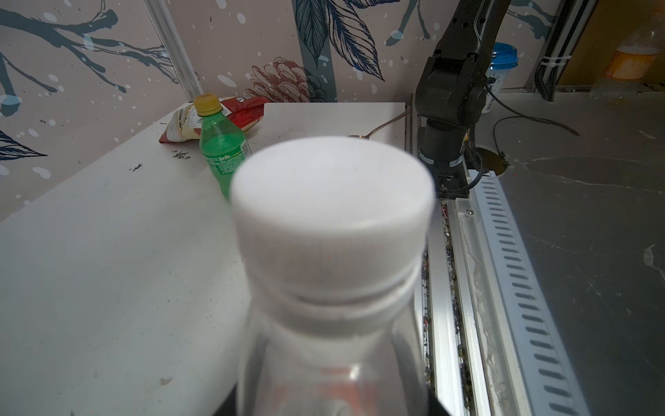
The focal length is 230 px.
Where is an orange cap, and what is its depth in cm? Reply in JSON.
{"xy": [207, 104], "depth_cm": 29.9}
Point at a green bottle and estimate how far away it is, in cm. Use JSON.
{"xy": [221, 147], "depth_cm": 32.1}
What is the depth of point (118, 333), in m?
0.263
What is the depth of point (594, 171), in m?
0.363
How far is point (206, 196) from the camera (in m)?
0.419
